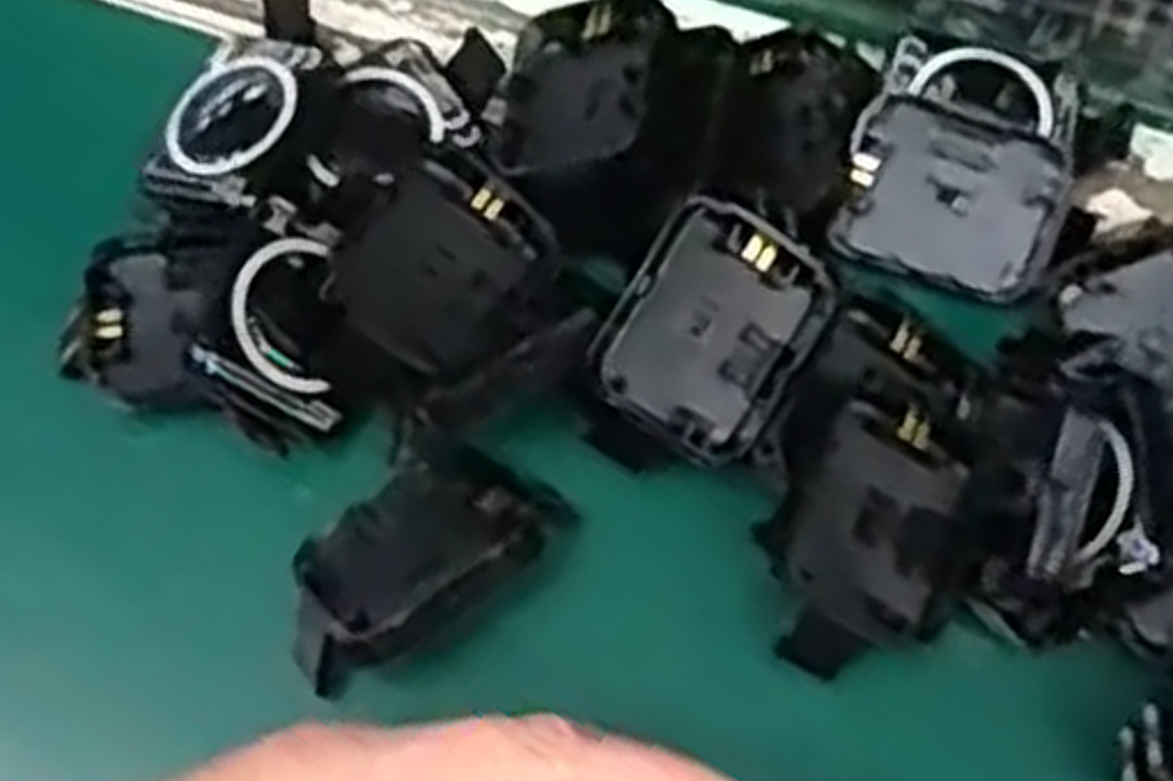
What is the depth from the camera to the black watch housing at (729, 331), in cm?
30.4
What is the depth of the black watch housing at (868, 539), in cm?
29.6
